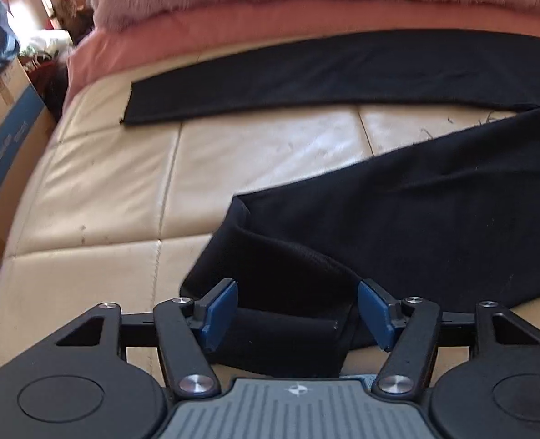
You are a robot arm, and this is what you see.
est. distance pixel (171, 167) to pixel (23, 264) (cm)	21
distance camera to pixel (255, 37) (cm)	46
pixel (29, 42) observed depth (cm)	95
pixel (483, 178)-pixel (42, 177) closer to camera	pixel (483, 178)
nearest pick (pixel (23, 264), pixel (517, 193))	pixel (517, 193)
